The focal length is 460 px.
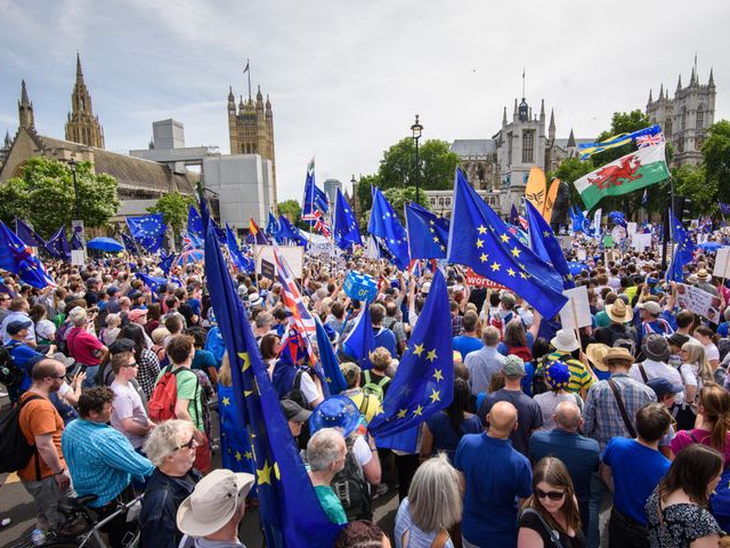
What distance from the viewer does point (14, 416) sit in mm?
3884

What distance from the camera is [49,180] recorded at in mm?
35881

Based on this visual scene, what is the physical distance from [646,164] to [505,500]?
890 cm

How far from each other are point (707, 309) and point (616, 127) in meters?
58.3

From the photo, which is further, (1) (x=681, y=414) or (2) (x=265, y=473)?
(1) (x=681, y=414)

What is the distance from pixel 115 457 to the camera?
11.5 ft

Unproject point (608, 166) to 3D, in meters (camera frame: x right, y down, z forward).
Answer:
(5.20, -2.30, 9.63)

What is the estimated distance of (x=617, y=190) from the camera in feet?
31.1

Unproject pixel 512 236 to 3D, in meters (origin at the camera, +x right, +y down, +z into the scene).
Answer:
(1.76, -0.44, 5.40)

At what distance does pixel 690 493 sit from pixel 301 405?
314 cm

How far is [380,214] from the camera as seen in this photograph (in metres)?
11.5

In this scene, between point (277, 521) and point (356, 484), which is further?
point (356, 484)

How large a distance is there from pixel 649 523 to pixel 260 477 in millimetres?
2393

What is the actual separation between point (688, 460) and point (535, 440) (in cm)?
107

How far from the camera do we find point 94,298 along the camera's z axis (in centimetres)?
1110

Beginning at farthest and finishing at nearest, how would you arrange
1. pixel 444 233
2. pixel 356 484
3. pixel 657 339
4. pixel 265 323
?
pixel 444 233 → pixel 265 323 → pixel 657 339 → pixel 356 484

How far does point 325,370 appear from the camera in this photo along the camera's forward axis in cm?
474

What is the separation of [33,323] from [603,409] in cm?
830

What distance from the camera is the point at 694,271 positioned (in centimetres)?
1388

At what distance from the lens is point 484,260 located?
5349 mm

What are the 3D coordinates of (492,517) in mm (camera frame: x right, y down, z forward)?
(879, 1681, 3135)

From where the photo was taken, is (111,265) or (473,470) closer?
(473,470)

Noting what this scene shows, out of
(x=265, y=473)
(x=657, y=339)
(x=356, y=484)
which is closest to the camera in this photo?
(x=265, y=473)
